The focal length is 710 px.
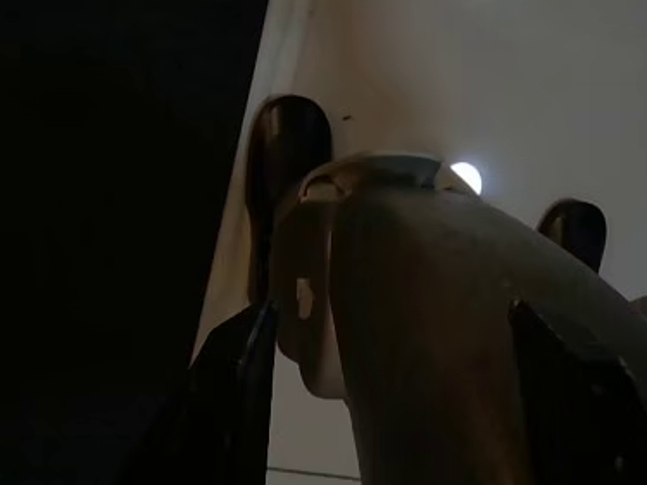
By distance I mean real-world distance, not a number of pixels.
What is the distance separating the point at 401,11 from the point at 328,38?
6.3cm

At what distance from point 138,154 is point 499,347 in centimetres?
47.7

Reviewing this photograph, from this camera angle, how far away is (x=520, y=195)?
613mm

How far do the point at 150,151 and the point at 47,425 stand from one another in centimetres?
23.7

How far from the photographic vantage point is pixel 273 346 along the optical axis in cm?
10.3

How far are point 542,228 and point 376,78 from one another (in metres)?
0.197

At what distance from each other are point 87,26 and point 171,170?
0.119 m

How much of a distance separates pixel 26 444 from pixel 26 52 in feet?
1.008

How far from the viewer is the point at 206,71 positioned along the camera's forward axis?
1.793 ft

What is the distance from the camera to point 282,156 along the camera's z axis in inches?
21.21

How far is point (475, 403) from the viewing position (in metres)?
0.108

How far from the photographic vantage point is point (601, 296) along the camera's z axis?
0.452 feet

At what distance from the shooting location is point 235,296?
1.921ft

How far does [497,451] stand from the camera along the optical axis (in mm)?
101

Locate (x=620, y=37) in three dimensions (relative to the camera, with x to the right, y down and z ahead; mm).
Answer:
(257, -178, 599)

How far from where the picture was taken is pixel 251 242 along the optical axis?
58.6 centimetres

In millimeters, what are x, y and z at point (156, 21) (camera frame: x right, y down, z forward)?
(-123, -163, 530)

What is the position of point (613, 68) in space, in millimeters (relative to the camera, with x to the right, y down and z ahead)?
(253, -152, 603)
